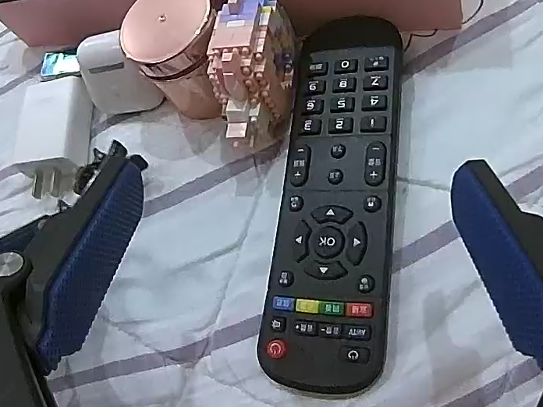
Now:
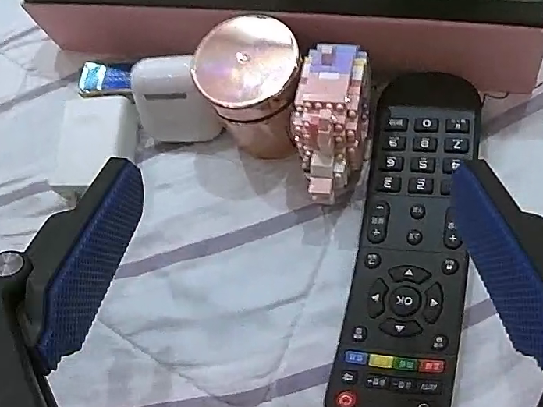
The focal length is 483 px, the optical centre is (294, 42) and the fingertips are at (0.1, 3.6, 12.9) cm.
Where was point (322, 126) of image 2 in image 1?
[227, 69]
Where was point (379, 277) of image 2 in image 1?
[302, 220]
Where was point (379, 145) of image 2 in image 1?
[301, 91]
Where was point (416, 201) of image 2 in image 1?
[336, 141]
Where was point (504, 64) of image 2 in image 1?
out of view
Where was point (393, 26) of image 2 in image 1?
out of view
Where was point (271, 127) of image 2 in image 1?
[196, 84]
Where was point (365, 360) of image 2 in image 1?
[292, 305]
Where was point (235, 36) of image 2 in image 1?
[155, 0]
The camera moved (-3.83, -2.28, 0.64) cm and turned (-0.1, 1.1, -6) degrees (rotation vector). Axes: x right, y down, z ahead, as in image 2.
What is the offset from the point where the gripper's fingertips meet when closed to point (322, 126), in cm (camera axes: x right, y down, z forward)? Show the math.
Same point in image 1: (227, 69)
Lens distortion: small
With the camera's turn undone = (227, 69) rotated by (0.1, -1.1, 6) degrees = (215, 61)
Parallax in x = 215 − 322 = -107 px
Pixels from centre = 215 − 294 = -79 px
Depth = (focal length × move right − pixels from centre × move ahead) ÷ parallax = (483 × (-3.83) − (-79) × 0.64) ÷ (-107) = (-1849.89 − (-50.56)) ÷ (-107) = -1799.33 ÷ (-107) = 16.8 cm
Right of the camera = (x − centre x) × depth ÷ focal length = (322 − 294) × 16.8 ÷ 483 = 1.0 cm
Down from the camera = (y − centre y) × depth ÷ focal length = (126 − 42) × 16.8 ÷ 483 = 2.9 cm
Offset = (right, down, depth) − fingertips = (1.0, 2.9, 16.8) − (0.1, 3.6, 12.9) = (0.9, -0.7, 3.9) cm
Between the fingers? no
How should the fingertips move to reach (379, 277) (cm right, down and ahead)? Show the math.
Same point in image 1: (302, 220)
Lens distortion: too large to triangulate
Depth ≈ 16.2 cm
Right of the camera ≈ 3.2 cm
Down from the camera ≈ 8.7 cm
Offset = (right, down, depth) − fingertips = (3.2, 8.7, 16.2) − (0.1, 3.6, 12.9) = (3.1, 5.1, 3.3) cm
Between the fingers? no
